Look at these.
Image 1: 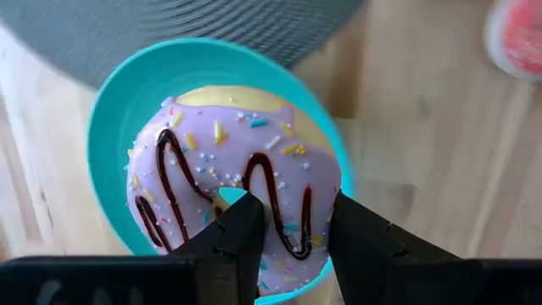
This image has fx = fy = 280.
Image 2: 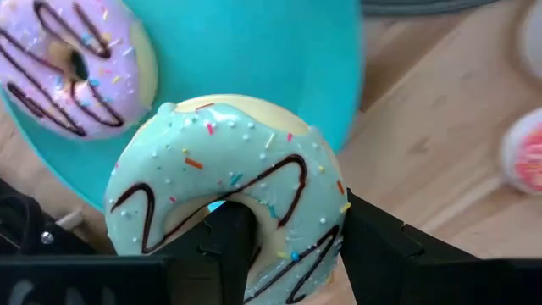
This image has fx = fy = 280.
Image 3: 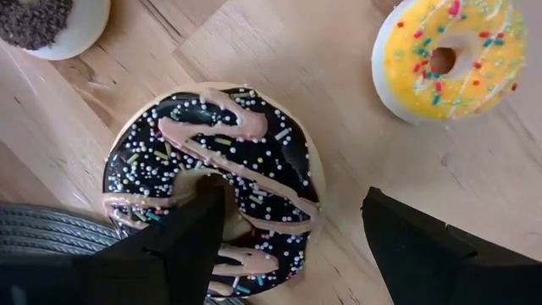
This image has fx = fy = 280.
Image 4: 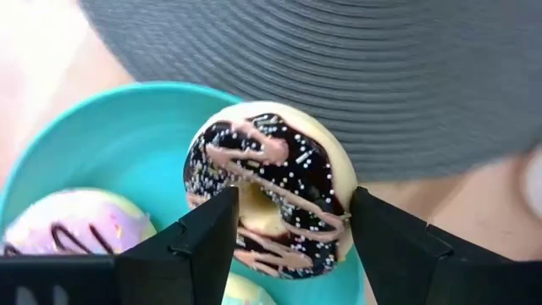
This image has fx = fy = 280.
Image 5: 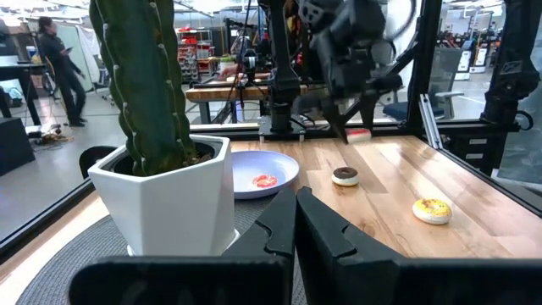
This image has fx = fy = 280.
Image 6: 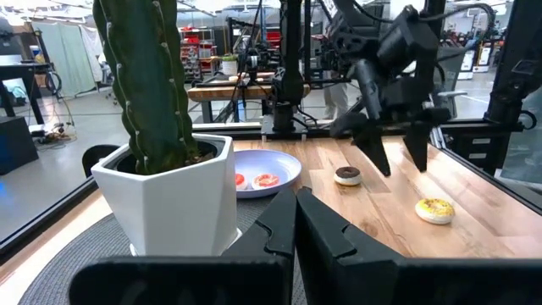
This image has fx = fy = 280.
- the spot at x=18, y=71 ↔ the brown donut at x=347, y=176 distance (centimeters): 370.3
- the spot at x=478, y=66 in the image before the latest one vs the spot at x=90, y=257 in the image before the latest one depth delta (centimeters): 320.7
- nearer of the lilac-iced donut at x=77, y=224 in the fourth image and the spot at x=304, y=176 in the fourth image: spot at x=304, y=176 in the fourth image
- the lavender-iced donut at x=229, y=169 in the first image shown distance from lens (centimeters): 8.2
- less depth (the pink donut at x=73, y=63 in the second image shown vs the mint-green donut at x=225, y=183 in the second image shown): mint-green donut
